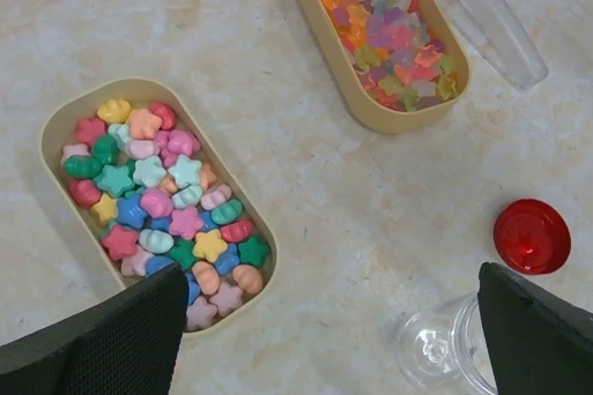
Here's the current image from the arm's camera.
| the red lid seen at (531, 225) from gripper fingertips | 12.6 in |
